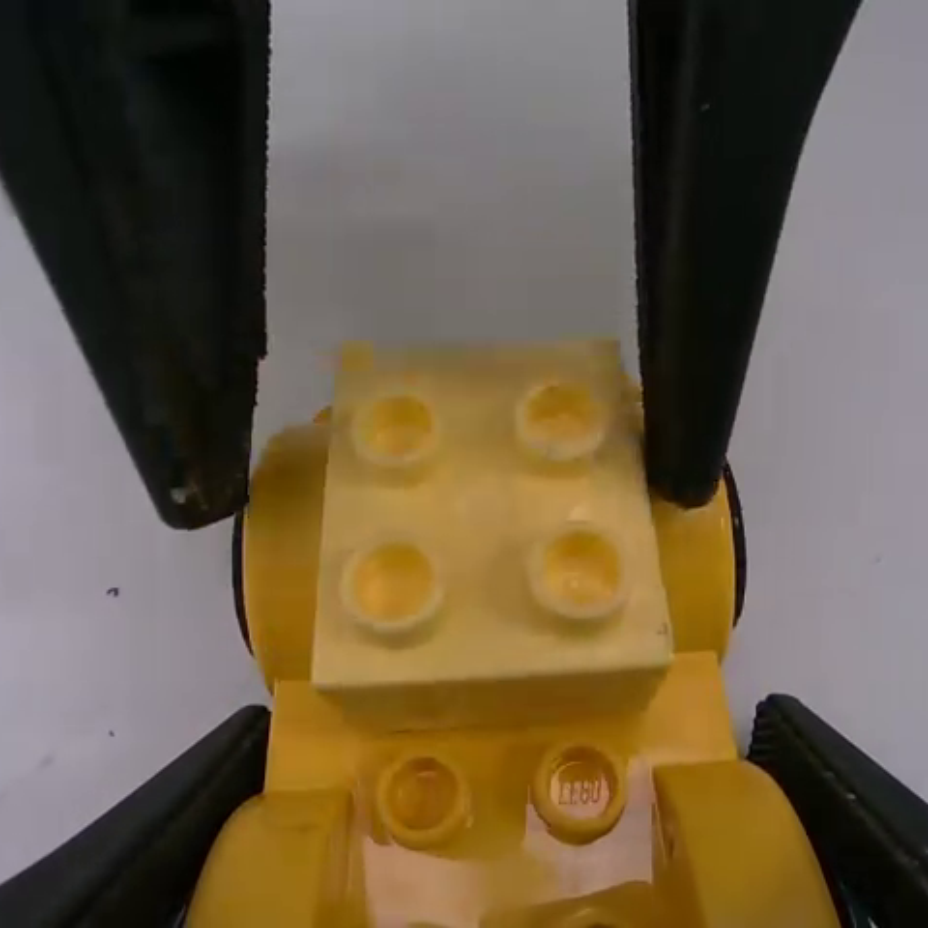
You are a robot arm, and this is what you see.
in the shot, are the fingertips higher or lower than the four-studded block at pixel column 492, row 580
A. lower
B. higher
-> A
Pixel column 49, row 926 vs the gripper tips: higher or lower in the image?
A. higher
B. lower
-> B
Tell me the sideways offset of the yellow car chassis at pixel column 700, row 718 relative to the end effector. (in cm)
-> right: 2.0 cm
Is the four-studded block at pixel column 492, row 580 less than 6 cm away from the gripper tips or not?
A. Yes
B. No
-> A
